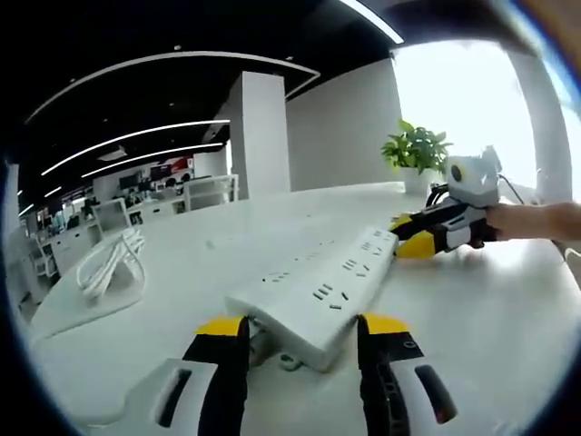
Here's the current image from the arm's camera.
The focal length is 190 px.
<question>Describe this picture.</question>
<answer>Yellow-tipped grippers are at a white power strip on a white table in a bright office with a dark ceiling.</answer>
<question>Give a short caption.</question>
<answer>Two grippers handling a power strip</answer>
<question>Judging from the image, how far is the potted plant at (417, 150) from the long white power strip at (350, 273)?</question>
<answer>About 82.2 centimetres.</answer>
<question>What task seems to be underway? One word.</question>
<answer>Grasping</answer>
<question>Please compute the straight-line distance between the surface at (182, 339) and the surface at (401, 283).</question>
<answer>Around 20.5 centimetres.</answer>
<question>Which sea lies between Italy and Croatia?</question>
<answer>The Adriatic Sea</answer>
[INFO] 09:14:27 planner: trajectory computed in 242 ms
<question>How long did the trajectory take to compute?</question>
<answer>The trajectory was computed in 242 ms.</answer>
<question>Find the depth of the surface at (297, 341).</question>
<answer>Somewhere near 9.1 centimetres.</answer>
<question>Could you estimate how far the potted plant at (417, 150) is from the camera?</question>
<answer>About 68.2 centimetres.</answer>
